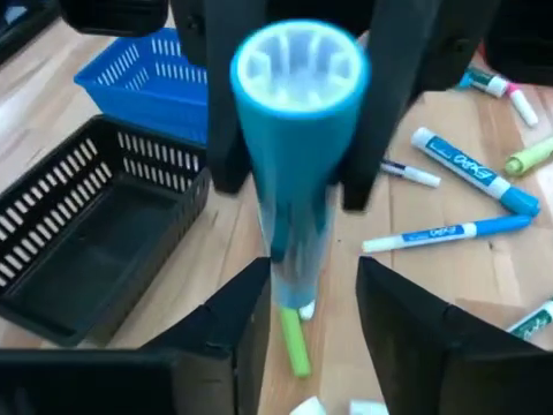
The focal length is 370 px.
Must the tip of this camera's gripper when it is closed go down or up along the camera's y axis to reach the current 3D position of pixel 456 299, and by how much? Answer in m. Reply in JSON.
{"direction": "down", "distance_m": 0.043}

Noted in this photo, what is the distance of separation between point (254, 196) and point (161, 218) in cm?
7.6

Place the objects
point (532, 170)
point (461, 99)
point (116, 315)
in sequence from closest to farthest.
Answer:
point (116, 315) → point (532, 170) → point (461, 99)

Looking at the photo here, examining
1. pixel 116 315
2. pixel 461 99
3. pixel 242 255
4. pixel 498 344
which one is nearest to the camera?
pixel 498 344

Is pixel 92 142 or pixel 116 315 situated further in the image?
pixel 92 142

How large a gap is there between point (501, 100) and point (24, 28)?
58.4 cm

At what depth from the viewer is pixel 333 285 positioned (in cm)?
26.0

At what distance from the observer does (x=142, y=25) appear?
13.4cm

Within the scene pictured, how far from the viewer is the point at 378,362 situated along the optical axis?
0.088 meters

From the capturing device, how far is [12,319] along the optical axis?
19.0cm

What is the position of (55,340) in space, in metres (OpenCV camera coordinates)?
(-0.108, 0.065, 0.181)

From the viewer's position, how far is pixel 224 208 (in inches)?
11.99

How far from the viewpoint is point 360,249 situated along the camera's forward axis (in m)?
0.280

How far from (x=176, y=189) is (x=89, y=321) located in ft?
0.453

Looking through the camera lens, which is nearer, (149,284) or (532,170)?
(149,284)

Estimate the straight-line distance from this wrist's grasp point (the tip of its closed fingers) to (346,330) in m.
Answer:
0.147

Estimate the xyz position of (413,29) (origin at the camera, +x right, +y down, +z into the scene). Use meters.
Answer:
(0.024, -0.031, 0.065)

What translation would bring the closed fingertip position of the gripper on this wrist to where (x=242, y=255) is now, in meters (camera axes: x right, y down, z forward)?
(-0.037, 0.015, 0.167)

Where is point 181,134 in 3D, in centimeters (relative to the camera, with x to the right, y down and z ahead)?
(-8.5, -6.6, 33.7)

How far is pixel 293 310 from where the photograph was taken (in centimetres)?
23.8

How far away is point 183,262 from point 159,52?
9.62 inches

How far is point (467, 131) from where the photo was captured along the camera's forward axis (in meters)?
0.370

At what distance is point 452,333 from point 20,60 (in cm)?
54.9

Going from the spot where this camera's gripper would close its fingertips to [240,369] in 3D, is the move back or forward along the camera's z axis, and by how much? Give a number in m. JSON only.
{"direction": "back", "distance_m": 0.046}

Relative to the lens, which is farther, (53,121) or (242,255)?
(53,121)

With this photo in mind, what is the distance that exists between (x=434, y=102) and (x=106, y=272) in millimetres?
360

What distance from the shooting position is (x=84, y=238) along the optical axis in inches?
11.18
